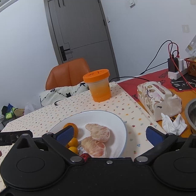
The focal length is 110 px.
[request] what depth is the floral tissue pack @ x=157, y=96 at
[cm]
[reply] Around 24.6 cm.
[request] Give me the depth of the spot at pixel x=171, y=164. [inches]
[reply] It's roughly 1.7 in from the lens.
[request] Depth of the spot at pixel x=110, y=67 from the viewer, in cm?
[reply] Around 177.3 cm.
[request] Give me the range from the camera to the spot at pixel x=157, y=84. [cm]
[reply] Roughly 28.9 cm from the viewpoint.
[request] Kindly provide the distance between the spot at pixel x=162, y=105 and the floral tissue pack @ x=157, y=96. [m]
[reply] Approximately 0.027 m.
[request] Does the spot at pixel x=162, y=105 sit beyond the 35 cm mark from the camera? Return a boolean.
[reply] false
